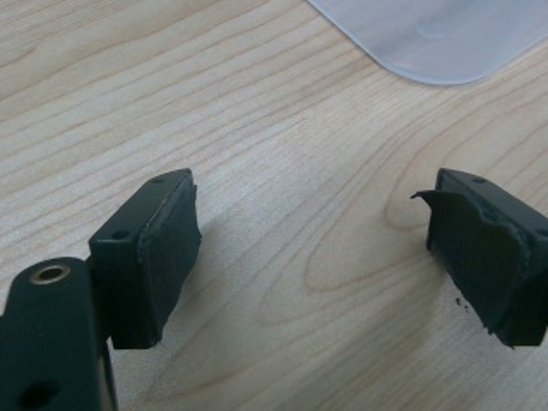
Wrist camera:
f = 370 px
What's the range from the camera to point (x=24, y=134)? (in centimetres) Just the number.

12.6

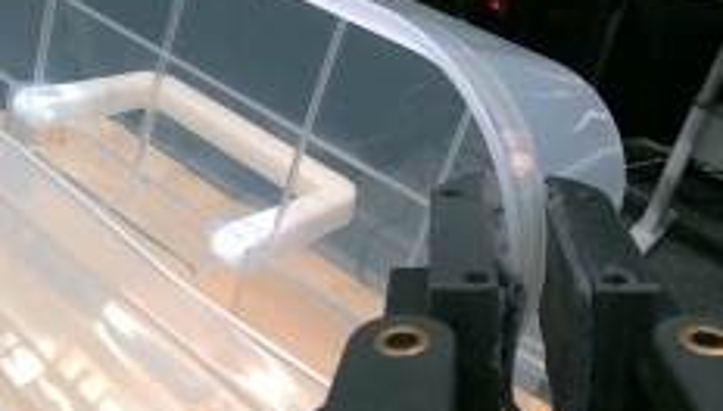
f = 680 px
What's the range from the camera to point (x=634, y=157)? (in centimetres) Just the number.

186.2

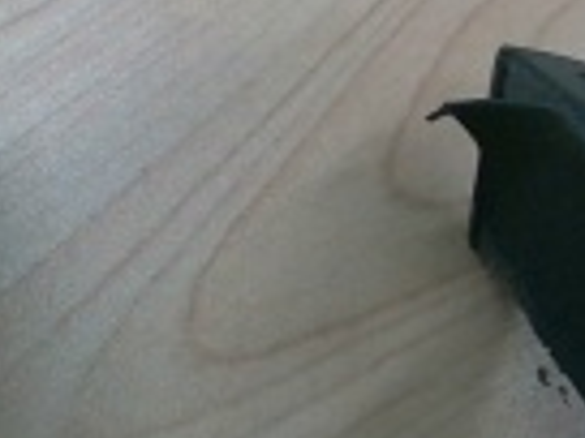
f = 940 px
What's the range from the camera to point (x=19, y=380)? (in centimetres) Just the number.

10.0

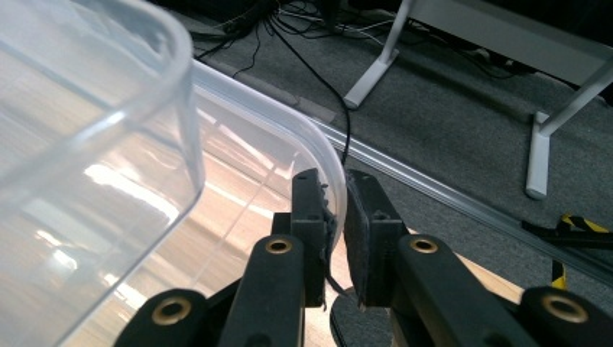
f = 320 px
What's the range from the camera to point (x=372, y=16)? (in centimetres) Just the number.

167.5

